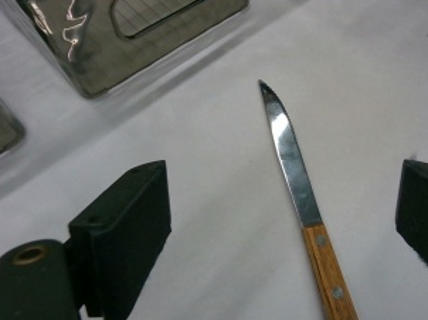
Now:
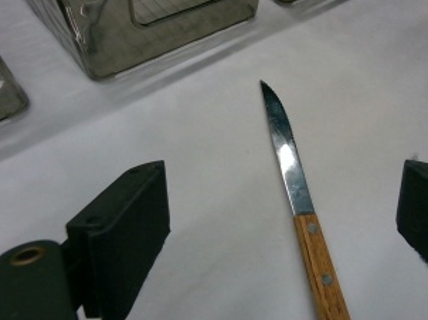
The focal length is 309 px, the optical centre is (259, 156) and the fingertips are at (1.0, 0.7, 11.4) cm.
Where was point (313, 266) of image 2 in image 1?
[323, 279]
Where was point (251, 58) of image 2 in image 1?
[248, 55]
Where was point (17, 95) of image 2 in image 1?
[11, 125]
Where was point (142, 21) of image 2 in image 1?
[127, 34]
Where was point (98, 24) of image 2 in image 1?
[83, 45]
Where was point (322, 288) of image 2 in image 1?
[333, 302]
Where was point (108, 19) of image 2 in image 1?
[93, 38]
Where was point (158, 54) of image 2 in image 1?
[150, 62]
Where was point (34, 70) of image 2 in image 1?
[25, 93]
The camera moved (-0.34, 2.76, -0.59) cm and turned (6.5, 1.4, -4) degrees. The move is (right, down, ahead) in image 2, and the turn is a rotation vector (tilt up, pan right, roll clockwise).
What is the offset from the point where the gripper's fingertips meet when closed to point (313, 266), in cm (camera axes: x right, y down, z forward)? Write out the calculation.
Match in image 1: (323, 279)
Lens distortion: small
Corrected for the turn = (323, 279) rotated by (-6.5, -1.4, 4) degrees = (308, 325)
Shift in y = 325 - 266 = 59 px
Pixels from centre = 325 - 156 = 169 px
Depth = (focal length * move down - pixels from centre * move ahead) / shift = (309 * 2.76 - 169 * (-0.59)) / 59 = (852.84 - (-99.71)) / 59 = 952.55 / 59 = 16.1 cm
Right of the camera = (x - centre x) * depth / focal length = (313 - 259) * 16.1 / 309 = 2.8 cm
Down from the camera = (y - centre y) * depth / focal length = (266 - 156) * 16.1 / 309 = 5.7 cm
Offset = (right, down, depth) - fingertips = (2.8, 5.7, 16.1) - (1.0, 0.7, 11.4) = (1.8, 5.0, 4.7) cm
Is that point where the fingertips would close? no
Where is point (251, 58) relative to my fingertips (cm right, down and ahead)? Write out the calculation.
Match in image 1: (248, 55)
Lens distortion: small
Corrected for the turn = (248, 55) rotated by (-6.5, -1.4, 4) degrees = (247, 92)
Shift in y = 92 - 58 = 34 px
Pixels from centre = 92 - 156 = -64 px
Depth = (focal length * move down - pixels from centre * move ahead) / shift = (309 * 2.76 - (-64) * (-0.59)) / 34 = (852.84 - 37.76) / 34 = 815.08 / 34 = 24.0 cm
Right of the camera = (x - centre x) * depth / focal length = (251 - 259) * 24.0 / 309 = -0.6 cm
Down from the camera = (y - centre y) * depth / focal length = (58 - 156) * 24.0 / 309 = -7.6 cm
Offset = (right, down, depth) - fingertips = (-0.6, -7.6, 24.0) - (1.0, 0.7, 11.4) = (-1.6, -8.3, 12.6) cm
Is that point where the fingertips would close? no
